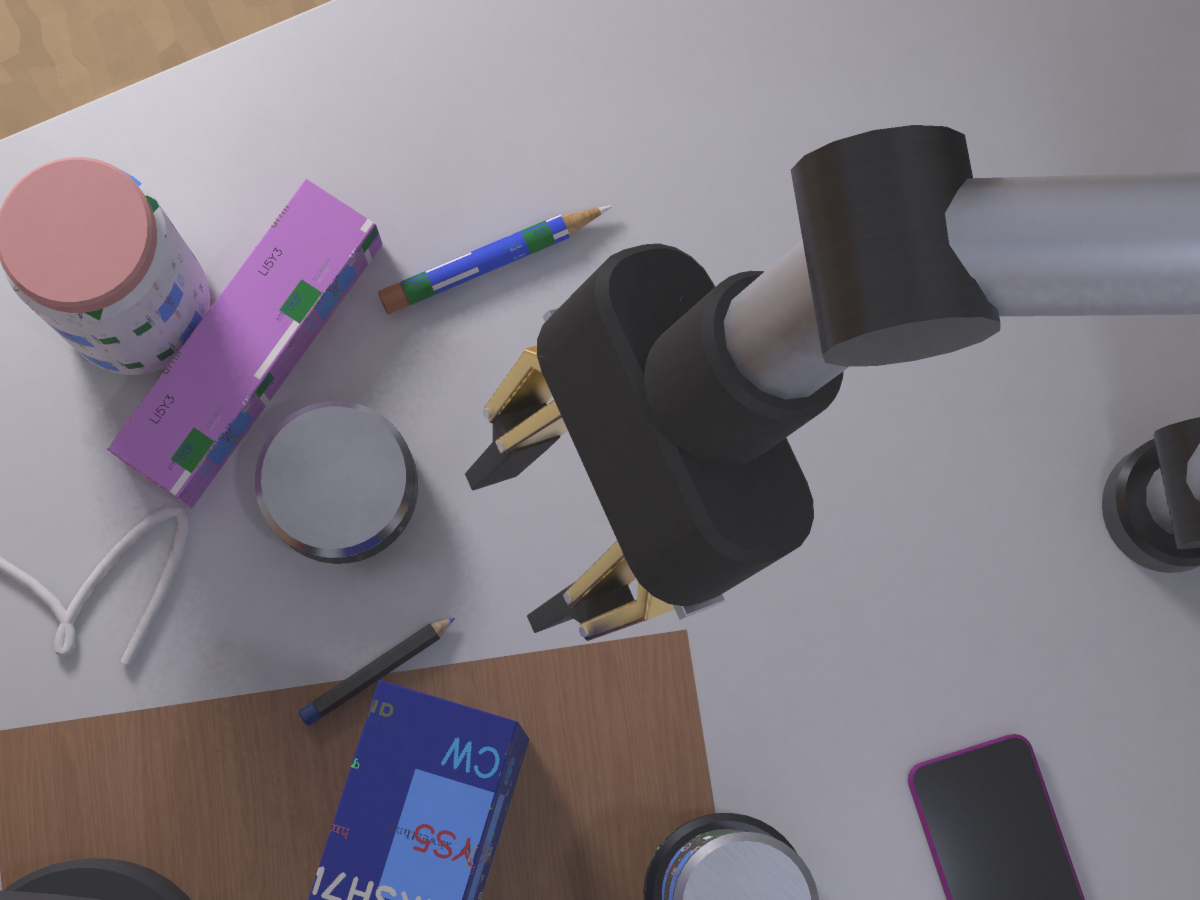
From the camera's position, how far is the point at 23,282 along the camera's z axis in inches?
36.10

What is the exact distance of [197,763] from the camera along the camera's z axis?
3.322 ft

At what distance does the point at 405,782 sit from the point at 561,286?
1.155 feet

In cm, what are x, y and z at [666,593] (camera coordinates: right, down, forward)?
(2.5, 5.3, 70.0)

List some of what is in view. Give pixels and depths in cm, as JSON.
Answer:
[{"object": "box", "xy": [247, 343], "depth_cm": 101.6}, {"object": "can", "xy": [336, 482], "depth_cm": 100.7}]

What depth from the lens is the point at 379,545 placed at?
1.01 meters

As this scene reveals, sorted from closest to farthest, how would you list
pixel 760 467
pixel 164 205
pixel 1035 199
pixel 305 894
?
pixel 1035 199 → pixel 760 467 → pixel 305 894 → pixel 164 205

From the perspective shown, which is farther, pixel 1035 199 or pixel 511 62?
pixel 511 62

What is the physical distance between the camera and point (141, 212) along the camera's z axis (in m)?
0.92

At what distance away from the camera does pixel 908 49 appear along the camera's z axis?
1093 millimetres

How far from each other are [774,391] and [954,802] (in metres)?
0.45

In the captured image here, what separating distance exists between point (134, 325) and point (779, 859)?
41.6 centimetres

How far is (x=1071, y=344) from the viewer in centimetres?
106.2

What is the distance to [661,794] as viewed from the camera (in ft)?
3.32

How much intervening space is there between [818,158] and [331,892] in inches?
15.73

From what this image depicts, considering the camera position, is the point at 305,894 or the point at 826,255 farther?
the point at 305,894

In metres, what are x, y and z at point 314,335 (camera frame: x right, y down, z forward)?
(-0.158, -0.064, 1.052)

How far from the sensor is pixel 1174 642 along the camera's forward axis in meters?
1.03
